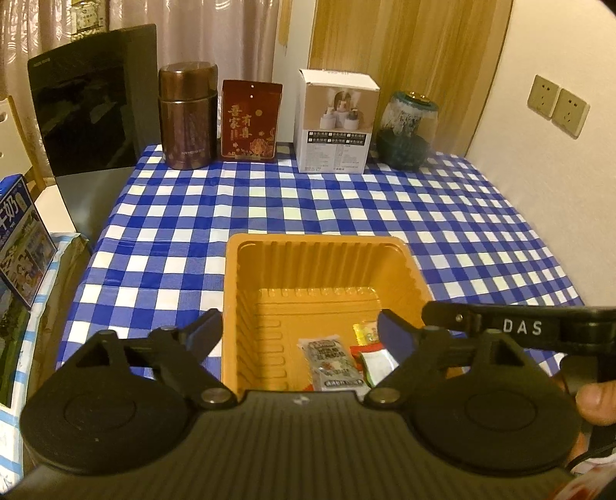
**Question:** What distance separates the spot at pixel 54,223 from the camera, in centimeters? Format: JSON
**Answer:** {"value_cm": 71.9}

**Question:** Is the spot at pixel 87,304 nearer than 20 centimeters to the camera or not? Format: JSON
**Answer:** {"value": false}

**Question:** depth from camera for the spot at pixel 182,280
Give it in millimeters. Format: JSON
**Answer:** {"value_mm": 333}

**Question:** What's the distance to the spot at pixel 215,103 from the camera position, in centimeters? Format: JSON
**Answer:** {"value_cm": 46.8}

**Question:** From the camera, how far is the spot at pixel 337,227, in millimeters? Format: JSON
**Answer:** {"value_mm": 445}

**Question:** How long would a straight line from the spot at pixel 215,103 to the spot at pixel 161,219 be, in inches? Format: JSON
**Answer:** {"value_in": 9.3}

